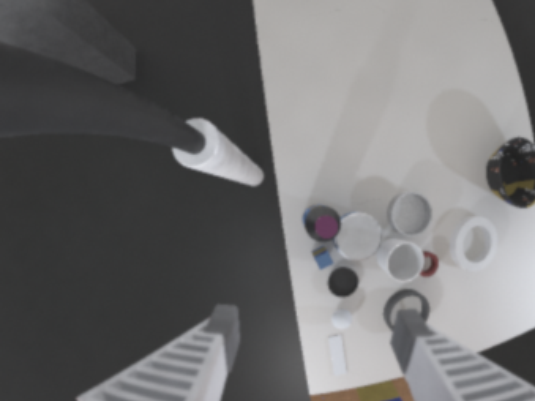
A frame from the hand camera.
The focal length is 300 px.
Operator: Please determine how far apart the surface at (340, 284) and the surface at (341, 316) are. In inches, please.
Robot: 2.3
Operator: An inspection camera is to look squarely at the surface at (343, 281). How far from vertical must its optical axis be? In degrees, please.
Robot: 0
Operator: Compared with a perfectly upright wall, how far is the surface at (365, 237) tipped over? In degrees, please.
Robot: 90
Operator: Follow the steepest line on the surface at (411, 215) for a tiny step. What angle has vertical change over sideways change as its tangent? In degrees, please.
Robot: 0
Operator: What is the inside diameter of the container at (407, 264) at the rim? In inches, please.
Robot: 2.5
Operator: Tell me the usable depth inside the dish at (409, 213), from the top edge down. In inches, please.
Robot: 1.0
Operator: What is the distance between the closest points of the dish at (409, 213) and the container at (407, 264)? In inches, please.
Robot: 0.4
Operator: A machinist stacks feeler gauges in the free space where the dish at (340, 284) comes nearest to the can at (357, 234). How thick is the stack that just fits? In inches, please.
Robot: 0.7
